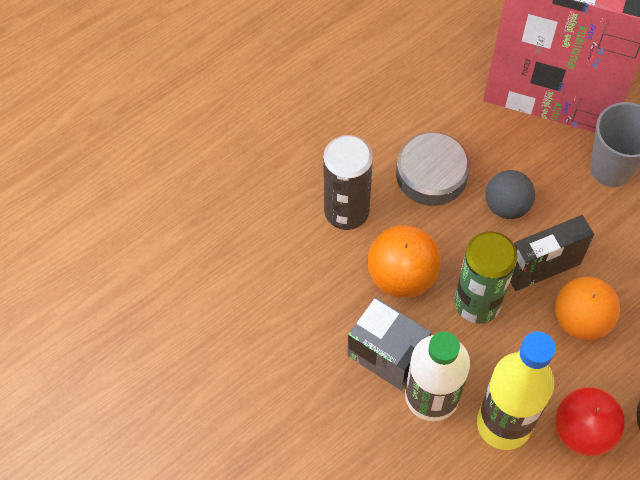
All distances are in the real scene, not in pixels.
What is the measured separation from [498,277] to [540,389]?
13.8cm

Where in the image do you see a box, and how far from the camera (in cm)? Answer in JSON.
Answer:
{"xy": [551, 252], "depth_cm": 127.9}

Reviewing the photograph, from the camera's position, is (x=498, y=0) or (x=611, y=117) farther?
(x=498, y=0)

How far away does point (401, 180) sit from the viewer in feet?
4.527

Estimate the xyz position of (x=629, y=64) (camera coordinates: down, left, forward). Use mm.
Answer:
(-192, -339, 1299)

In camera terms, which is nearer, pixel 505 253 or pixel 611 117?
pixel 505 253

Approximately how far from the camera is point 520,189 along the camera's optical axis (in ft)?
4.394

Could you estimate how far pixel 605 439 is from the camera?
3.978 feet

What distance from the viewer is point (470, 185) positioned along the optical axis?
1.404 m

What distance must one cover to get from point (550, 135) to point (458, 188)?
15.0cm

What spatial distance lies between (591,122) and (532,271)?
0.226 metres

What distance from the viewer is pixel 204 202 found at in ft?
4.583

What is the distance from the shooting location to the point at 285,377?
4.271 ft

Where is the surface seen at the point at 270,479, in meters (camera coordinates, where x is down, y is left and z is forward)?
(0.253, 0.052, 1.252)

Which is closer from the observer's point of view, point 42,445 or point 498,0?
point 42,445

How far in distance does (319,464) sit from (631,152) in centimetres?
52.3

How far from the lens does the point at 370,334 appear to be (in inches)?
49.26

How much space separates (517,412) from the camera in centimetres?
114.9

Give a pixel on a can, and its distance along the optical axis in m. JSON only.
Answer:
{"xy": [485, 277], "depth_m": 1.211}
